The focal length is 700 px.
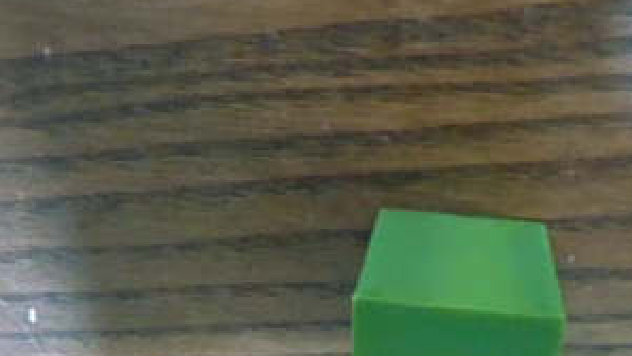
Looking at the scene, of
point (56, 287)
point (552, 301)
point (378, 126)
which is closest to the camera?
point (552, 301)

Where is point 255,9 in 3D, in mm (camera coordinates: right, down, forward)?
(-8, -23, 99)

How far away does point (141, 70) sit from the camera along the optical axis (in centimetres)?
10.6

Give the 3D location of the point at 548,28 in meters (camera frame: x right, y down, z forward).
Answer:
(0.032, -0.021, 0.092)

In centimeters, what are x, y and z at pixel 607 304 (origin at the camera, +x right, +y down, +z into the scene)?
(4.7, 2.0, 10.5)

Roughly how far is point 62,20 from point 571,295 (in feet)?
0.281

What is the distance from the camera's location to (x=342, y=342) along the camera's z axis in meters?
0.117

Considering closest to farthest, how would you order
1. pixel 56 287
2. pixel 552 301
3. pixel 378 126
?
pixel 552 301, pixel 378 126, pixel 56 287

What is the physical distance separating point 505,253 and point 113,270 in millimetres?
64

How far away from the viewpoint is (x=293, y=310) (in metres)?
0.117

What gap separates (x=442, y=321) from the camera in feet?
0.267

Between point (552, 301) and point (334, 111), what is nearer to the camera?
point (552, 301)

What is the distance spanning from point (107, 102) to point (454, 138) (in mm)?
51

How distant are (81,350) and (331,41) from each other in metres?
0.070

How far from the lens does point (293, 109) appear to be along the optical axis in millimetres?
104

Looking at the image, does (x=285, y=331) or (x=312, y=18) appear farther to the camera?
(x=285, y=331)

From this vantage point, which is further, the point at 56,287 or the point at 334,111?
the point at 56,287

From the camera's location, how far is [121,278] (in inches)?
4.74

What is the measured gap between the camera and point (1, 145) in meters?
0.115

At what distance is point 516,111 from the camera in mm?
97

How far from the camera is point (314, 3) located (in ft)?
0.320

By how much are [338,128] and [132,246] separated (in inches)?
1.56
